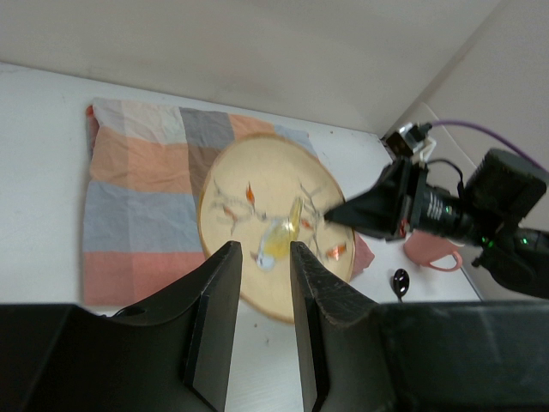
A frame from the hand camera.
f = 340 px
Give the depth of the spot at pixel column 33, row 322 relative to the camera. Roughly is fine.
Answer:
approx. 3 centimeters
Depth to the spot at pixel column 507, row 93, please. Roughly is fine.
Answer:
approx. 76 centimeters
Which object lies further away from the lens, the spot at pixel column 261, row 330 or the spot at pixel column 289, row 110?
Answer:
the spot at pixel column 289, row 110
Depth to the spot at pixel column 388, row 248, please. Roughly is fine.
Answer:
approx. 71 centimeters
how about the spot at pixel column 50, row 153, is it farther than 60 centimeters from the camera
Reply YES or NO.
Answer:
NO
What depth would a depth sensor at the camera report for the spot at pixel column 6, row 137? Roughly is fine.
Answer:
approx. 46 centimeters
Could you work out the distance between the spot at pixel column 33, row 322 and the spot at pixel column 261, row 330? Roughly is fine.
Answer:
approx. 46 centimeters
